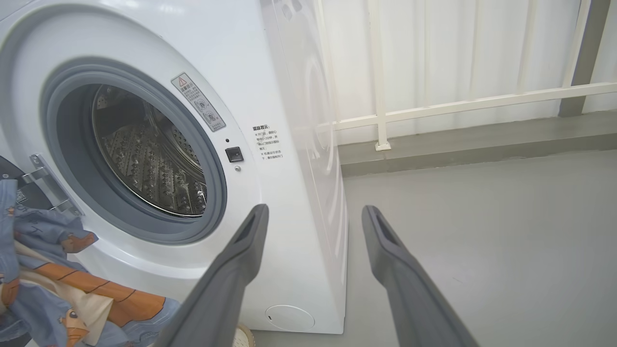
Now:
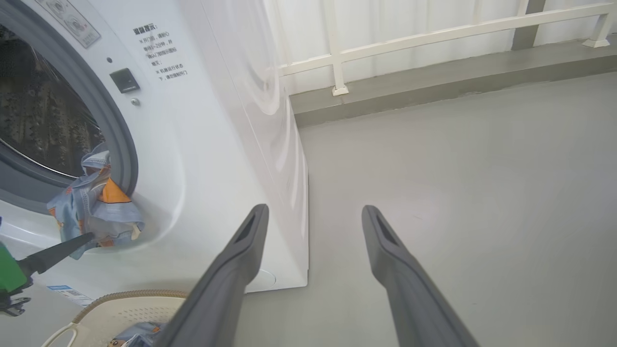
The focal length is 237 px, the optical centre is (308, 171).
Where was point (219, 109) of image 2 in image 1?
[299, 180]
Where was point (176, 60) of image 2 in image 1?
[277, 148]
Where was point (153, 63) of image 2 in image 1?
[260, 148]
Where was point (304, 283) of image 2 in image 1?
[341, 331]
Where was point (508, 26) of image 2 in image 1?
[553, 97]
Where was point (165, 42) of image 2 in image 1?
[272, 136]
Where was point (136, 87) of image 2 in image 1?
[241, 159]
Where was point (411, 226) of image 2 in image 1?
[449, 288]
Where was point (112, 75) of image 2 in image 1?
[226, 150]
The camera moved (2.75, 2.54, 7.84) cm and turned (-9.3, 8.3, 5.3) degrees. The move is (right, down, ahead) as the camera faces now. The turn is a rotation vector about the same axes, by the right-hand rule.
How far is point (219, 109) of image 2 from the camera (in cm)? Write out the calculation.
Same point in image 1: (299, 180)
Lens distortion: small
Without the rotation = (299, 180) rotated by (9.3, -8.3, -5.3) degrees = (263, 144)
Disparity in x = 263 - 219 = 44 px
Pixels from centre = 263 - 308 = -45 px
Depth = (focal length · move right - pixels from centre · move ahead) / disparity = (237 · 2.75 - (-45) · 7.84) / 44 = (651.75 - (-352.8)) / 44 = 1004.55 / 44 = 22.8 cm
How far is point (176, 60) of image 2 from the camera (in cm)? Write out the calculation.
Same point in image 1: (277, 148)
Lens distortion: small
Without the rotation = (277, 148) rotated by (9.3, -8.3, -5.3) degrees = (236, 112)
Disparity in x = 236 - 176 = 60 px
Pixels from centre = 236 - 308 = -72 px
Depth = (focal length · move right - pixels from centre · move ahead) / disparity = (237 · 2.75 - (-72) · 7.84) / 60 = (651.75 - (-564.48)) / 60 = 1216.23 / 60 = 20.3 cm
